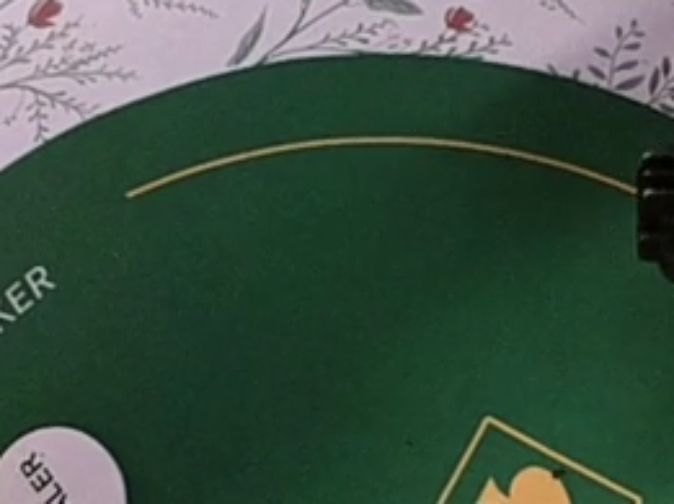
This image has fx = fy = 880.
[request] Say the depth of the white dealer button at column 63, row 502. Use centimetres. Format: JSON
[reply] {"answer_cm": 25.8}
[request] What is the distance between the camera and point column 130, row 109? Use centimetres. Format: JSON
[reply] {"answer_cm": 31.3}
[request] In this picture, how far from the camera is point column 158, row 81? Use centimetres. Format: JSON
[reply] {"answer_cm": 31.8}
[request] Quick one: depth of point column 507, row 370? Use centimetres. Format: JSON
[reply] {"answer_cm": 26.9}
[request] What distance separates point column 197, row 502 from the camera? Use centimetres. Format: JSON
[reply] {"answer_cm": 25.9}
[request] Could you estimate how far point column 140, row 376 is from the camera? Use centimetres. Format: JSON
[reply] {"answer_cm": 27.5}
